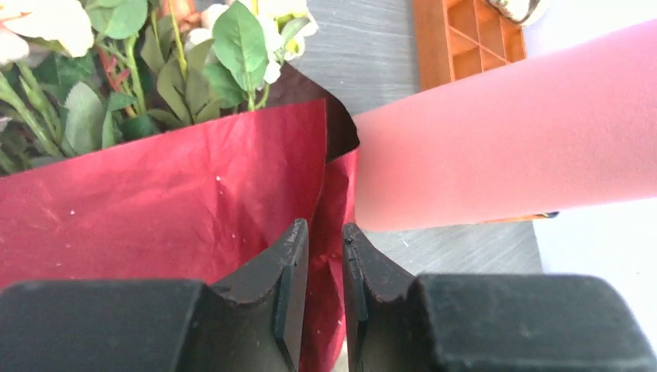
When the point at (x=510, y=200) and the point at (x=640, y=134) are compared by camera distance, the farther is the point at (x=510, y=200).
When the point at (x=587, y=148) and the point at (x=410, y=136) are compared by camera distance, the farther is the point at (x=410, y=136).
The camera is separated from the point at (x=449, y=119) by 0.225 m.
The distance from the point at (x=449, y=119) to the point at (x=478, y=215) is 0.072 m.
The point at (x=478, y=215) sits 0.241 m from the camera.
